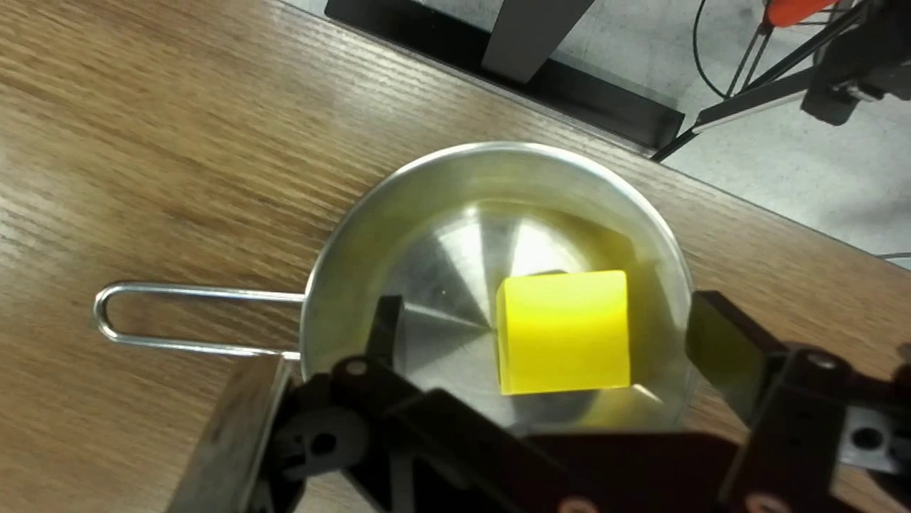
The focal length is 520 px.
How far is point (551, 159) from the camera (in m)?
0.179
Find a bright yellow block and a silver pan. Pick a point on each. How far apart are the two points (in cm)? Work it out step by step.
Bright yellow block: at (561, 311), depth ≈ 17.1 cm
Silver pan: at (495, 211), depth ≈ 18.8 cm
Difference across the image ≈ 4.0 cm
Depth difference = 18.8 - 17.1 = 1.7 cm
Total distance = √(difference across the image² + depth difference²) = √(4.0² + 1.7²) = 4.3 cm
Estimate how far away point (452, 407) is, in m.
0.094
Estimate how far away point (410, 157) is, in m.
0.194
